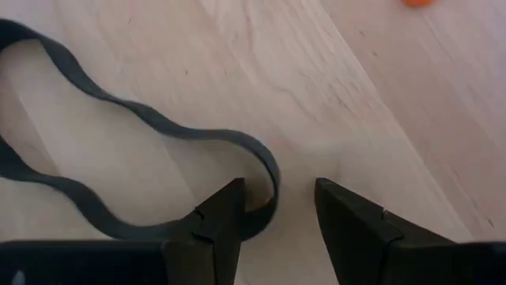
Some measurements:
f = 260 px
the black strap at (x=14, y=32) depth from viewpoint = 0.12 m
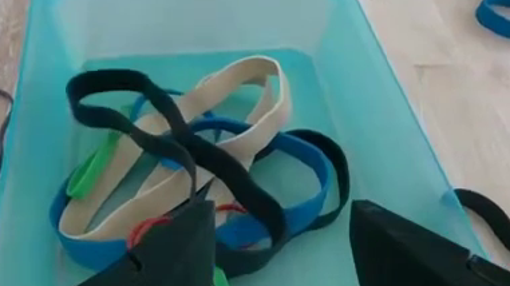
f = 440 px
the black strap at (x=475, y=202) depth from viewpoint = 0.25 m
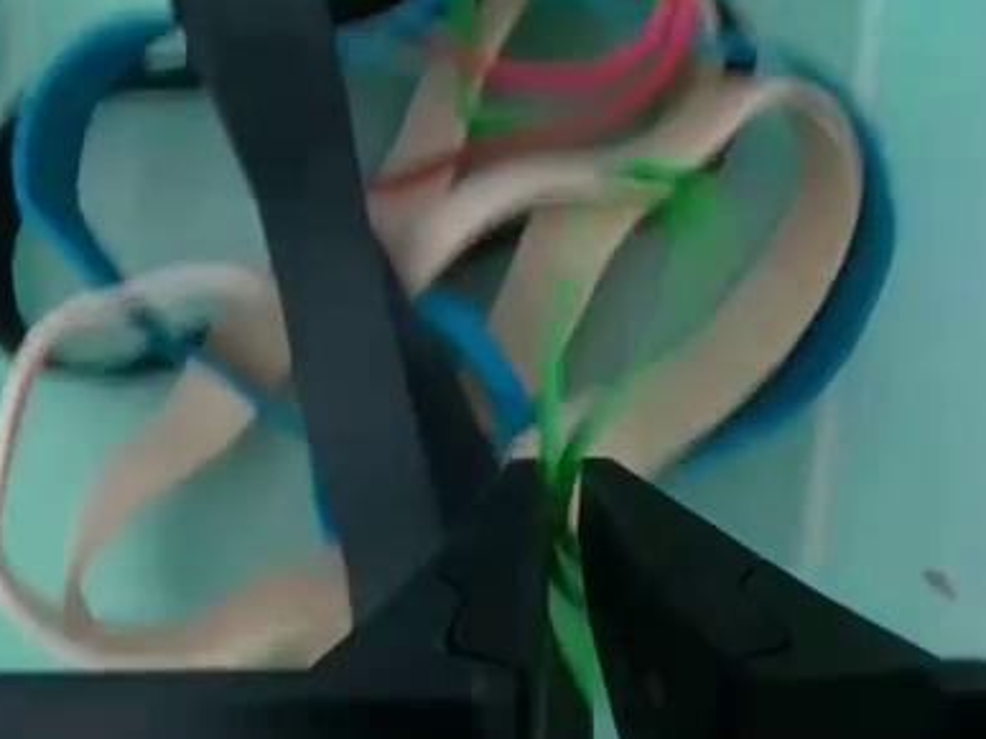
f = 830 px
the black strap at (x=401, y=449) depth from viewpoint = 0.11 m
